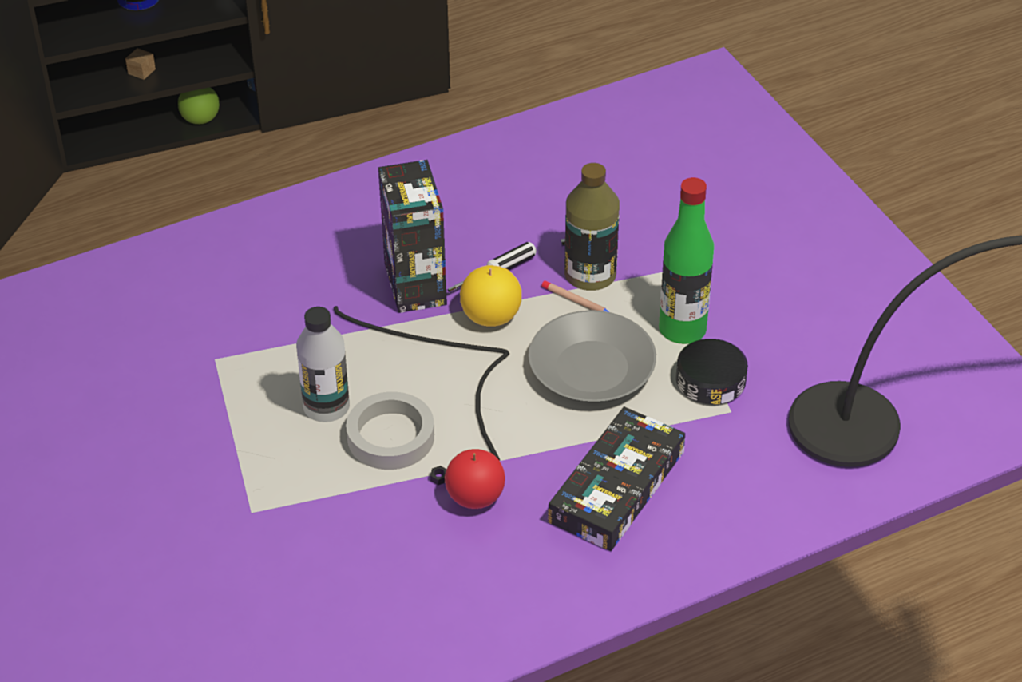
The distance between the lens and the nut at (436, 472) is 2.32 m.
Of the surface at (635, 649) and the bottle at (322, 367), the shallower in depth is the bottle at (322, 367).
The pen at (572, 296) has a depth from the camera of 2.52 m.
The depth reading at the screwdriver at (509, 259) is 2.55 m.
